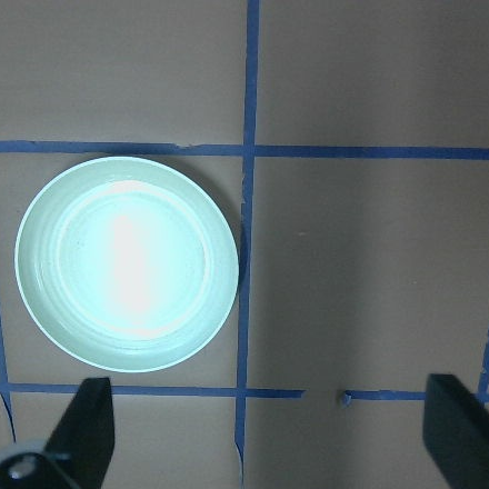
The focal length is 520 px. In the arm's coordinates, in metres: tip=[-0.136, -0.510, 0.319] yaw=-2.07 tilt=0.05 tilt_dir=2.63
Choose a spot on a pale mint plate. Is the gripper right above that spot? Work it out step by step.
Pale mint plate: pixel (127, 262)
Going straight down, the gripper lands at: (250, 217)
Gap right in the picture ~ -0.113 m
Gap up in the picture ~ -0.039 m
Picture right, in the arm's axes = (cos(yaw), sin(yaw)) = (cos(-2.07), sin(-2.07)) = (-0.479, -0.878)
Picture up, in the arm's axes = (-sin(yaw), cos(yaw)) = (0.878, -0.479)
Move = gap right * picture right + gap up * picture up = -0.113 * (-0.479, -0.878) + (-0.039) * (0.878, -0.479) = (0.020, 0.118) m
Target = tip + move = (-0.136, -0.510) + (0.020, 0.118) = (-0.116, -0.392) m
Distance to move = sqrt(0.020**2 + 0.118**2) = 0.120 m
Lined up (within 0.02 m)? 0.120 >= 0.02, so no
